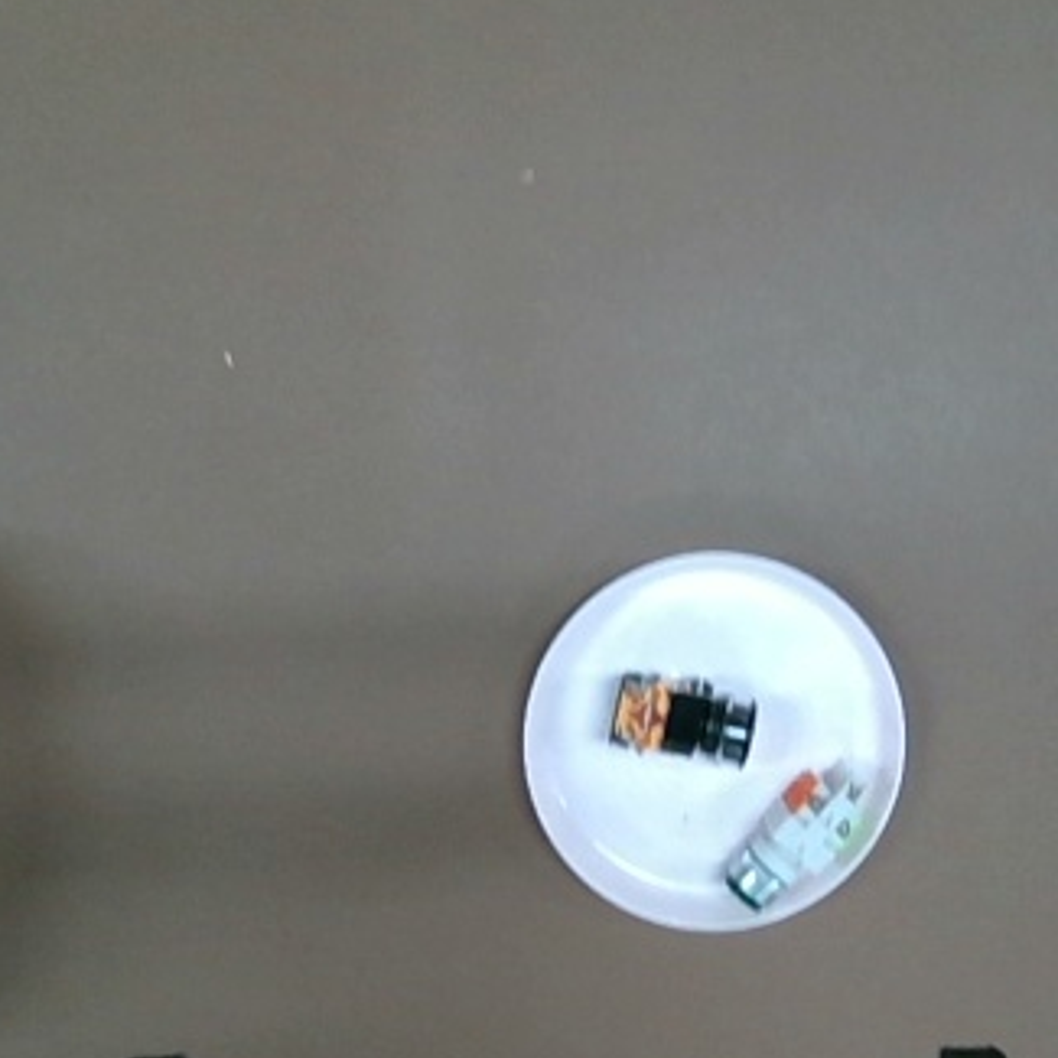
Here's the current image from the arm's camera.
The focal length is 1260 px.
(1) need width of the white plate at (652, 825)
Solution: Around 18.4 centimetres
